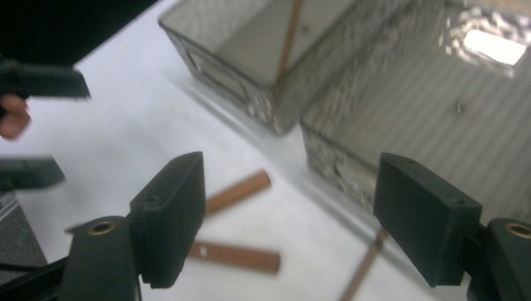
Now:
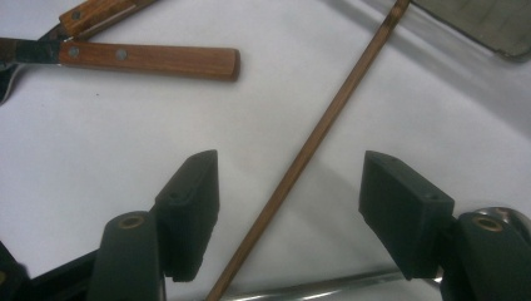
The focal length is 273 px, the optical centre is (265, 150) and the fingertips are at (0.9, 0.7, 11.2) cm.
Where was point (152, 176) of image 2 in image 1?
out of view
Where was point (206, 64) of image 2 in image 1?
[258, 263]
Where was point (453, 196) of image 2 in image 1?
out of view
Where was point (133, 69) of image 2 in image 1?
[209, 260]
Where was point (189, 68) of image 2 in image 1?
[247, 264]
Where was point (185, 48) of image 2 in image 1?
[245, 250]
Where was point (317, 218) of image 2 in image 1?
out of view
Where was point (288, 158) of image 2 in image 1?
out of view
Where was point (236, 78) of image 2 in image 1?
[277, 271]
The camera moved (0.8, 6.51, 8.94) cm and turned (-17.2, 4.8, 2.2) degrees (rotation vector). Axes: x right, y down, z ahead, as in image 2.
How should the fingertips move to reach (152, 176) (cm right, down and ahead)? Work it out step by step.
Match in image 1: out of view, so can't triangulate
Depth: about 14.3 cm
Right of the camera = (x - centre x) * depth / focal length = (152 - 265) * 14.3 / 273 = -5.9 cm
Down from the camera = (y - centre y) * depth / focal length = (176 - 150) * 14.3 / 273 = 1.4 cm
Offset = (right, down, depth) - fingertips = (-5.9, 1.4, 14.3) - (0.9, 0.7, 11.2) = (-6.8, 0.7, 3.1) cm
Between the fingers? no
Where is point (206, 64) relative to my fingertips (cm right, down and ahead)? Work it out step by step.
Match in image 1: (258, 263)
Lens distortion: small
Corrected for the turn = (258, 263) rotated by (17.2, -4.8, -2.2) degrees = (239, 176)
Shift in y = 176 - 64 = 112 px
Pixels from centre = 176 - 150 = 26 px
Depth = (focal length * move down - pixels from centre * move ahead) / shift = (273 * 6.51 - 26 * 8.94) / 112 = (1777.23 - 232.44) / 112 = 1544.79 / 112 = 13.8 cm
Right of the camera = (x - centre x) * depth / focal length = (206 - 265) * 13.8 / 273 = -3.0 cm
Down from the camera = (y - centre y) * depth / focal length = (64 - 150) * 13.8 / 273 = -4.3 cm
Offset = (right, down, depth) - fingertips = (-3.0, -4.3, 13.8) - (0.9, 0.7, 11.2) = (-3.9, -5.0, 2.6) cm
Between the fingers? no
